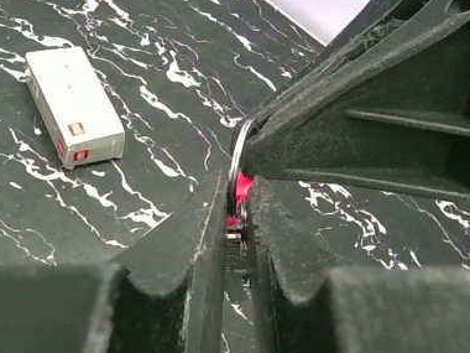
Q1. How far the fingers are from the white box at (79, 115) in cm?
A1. 30.8 cm.

